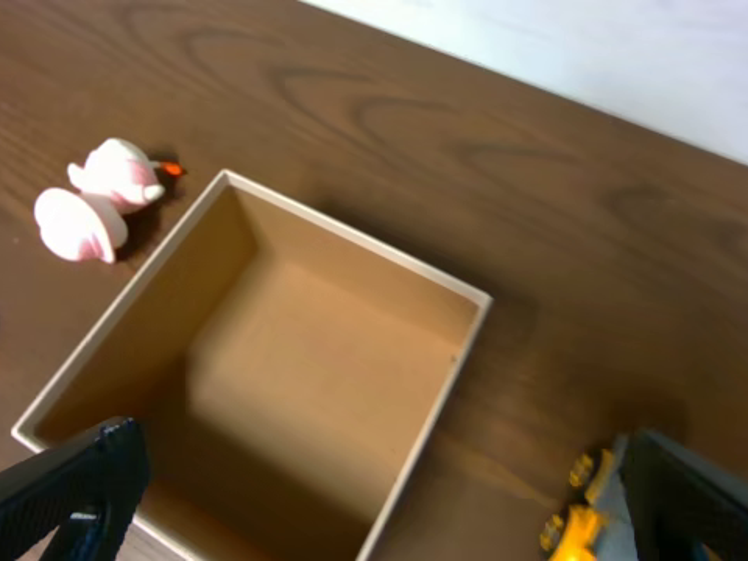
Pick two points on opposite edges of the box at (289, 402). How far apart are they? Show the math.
True size ≈ 21.2 cm
Endpoints: (108, 312), (412, 464)
Size in pixels = √((412 − 108)² + (464 − 312)²) = 340 px
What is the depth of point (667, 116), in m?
0.434
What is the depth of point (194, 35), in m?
0.514
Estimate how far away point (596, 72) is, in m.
0.433
